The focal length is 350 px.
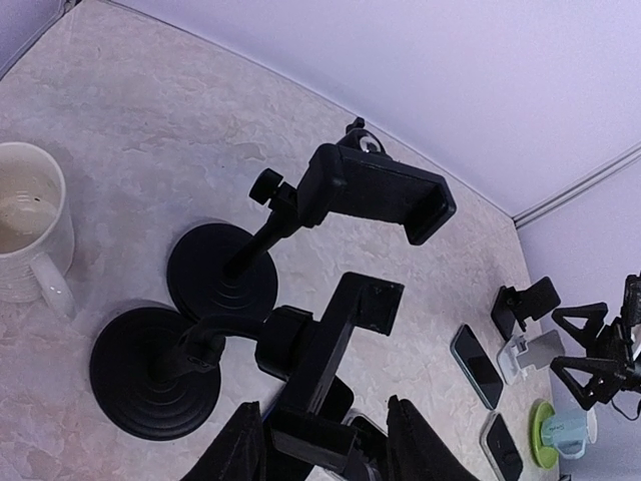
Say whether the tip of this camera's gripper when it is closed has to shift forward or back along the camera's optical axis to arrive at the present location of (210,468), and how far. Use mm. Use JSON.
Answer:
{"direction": "back", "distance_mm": 34}

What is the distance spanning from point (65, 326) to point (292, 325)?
0.23 meters

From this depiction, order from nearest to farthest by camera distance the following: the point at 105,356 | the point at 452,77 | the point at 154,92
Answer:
the point at 105,356 < the point at 154,92 < the point at 452,77

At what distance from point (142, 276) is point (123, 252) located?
0.03 metres

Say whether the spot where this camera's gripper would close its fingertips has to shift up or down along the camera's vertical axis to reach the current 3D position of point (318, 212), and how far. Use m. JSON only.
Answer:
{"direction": "up", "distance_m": 0.063}

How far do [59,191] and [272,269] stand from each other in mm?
219

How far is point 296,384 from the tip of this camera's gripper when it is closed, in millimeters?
13

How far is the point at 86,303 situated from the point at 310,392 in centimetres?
24.5

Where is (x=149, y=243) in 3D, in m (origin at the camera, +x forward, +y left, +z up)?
(0.305, 0.161, -0.002)

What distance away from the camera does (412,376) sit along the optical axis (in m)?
0.43

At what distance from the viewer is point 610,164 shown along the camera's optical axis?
71.6cm

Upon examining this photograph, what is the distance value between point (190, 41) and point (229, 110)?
150 mm

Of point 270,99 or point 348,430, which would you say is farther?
point 270,99

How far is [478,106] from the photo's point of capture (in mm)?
621

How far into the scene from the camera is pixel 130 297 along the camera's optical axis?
0.27 meters

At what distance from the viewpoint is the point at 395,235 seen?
20.82 inches

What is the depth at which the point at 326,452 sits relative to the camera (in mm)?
84

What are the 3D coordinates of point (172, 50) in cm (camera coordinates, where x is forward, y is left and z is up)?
(42.4, 21.2, 27.1)

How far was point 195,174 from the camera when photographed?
0.37 meters

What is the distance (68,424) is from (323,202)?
0.833 feet

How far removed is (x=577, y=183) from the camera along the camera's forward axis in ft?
2.62

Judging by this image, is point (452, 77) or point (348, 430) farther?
point (452, 77)

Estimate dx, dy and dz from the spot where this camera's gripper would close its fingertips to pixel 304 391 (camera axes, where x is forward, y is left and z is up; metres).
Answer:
(0.002, 0.006, 0.007)

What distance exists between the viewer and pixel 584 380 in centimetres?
65.9

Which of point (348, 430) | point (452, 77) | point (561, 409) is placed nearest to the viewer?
point (348, 430)

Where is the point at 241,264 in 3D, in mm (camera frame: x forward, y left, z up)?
(296, 68, -19)

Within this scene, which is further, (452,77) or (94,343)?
(452,77)
